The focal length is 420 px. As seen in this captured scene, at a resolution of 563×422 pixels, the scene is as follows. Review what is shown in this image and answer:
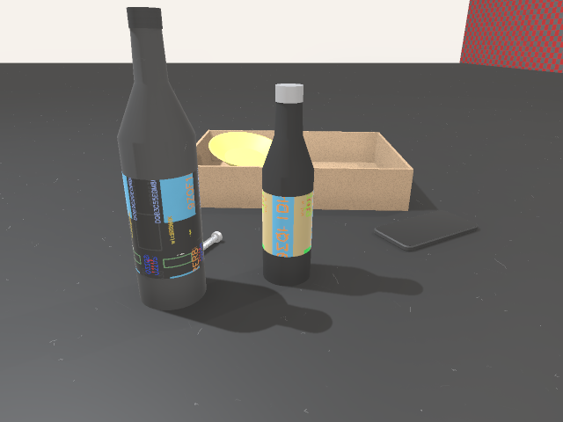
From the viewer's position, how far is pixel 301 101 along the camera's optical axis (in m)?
0.444

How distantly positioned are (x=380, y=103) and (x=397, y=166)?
4.079ft

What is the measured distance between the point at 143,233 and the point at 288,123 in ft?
0.620

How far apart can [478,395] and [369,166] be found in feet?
2.195

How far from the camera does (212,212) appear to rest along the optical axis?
2.351 feet

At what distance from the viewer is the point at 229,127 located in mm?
1382

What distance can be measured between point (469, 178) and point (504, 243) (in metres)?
0.318

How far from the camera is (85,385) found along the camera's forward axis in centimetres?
36.0

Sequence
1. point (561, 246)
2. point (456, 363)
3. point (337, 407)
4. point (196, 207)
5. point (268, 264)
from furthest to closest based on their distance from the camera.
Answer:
point (561, 246) → point (268, 264) → point (196, 207) → point (456, 363) → point (337, 407)

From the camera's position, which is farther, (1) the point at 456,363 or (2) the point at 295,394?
(1) the point at 456,363

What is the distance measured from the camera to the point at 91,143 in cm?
116.3

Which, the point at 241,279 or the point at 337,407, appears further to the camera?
the point at 241,279

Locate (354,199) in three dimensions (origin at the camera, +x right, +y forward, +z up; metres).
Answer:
(0.125, 0.724, 0.021)

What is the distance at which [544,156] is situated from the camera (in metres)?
1.083

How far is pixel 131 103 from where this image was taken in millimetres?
394

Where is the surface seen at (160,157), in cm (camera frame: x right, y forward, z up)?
(-11.4, 39.5, 5.0)

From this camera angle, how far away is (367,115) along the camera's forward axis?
5.333ft
